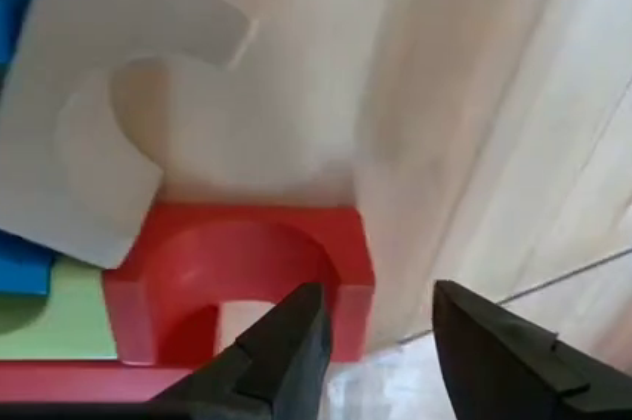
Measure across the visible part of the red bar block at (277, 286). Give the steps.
Real size ~ 6.1 cm
Edge pixels: (104, 286), (373, 286)
Size in pixels = 373 - 104 = 269 px
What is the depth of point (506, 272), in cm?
15.6
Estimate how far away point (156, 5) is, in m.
0.07
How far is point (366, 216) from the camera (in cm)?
13.7
